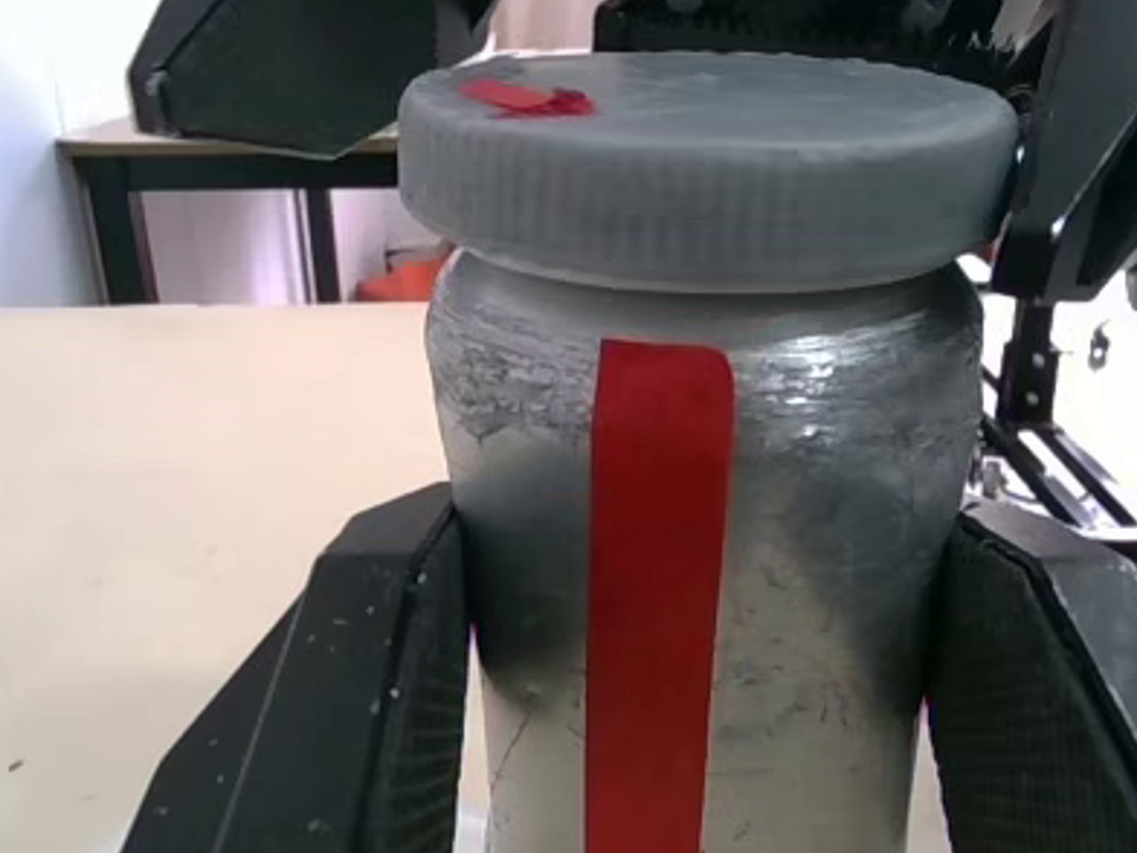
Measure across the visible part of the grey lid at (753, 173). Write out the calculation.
Actual size ≈ 4.3 cm
Endpoints: (403, 164), (1009, 181)
Size in the image = sqrt((1009 - 403)^2 + (181 - 164)^2) = 606 px
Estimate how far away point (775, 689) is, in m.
0.083
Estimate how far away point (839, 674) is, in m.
0.085
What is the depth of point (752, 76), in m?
0.095
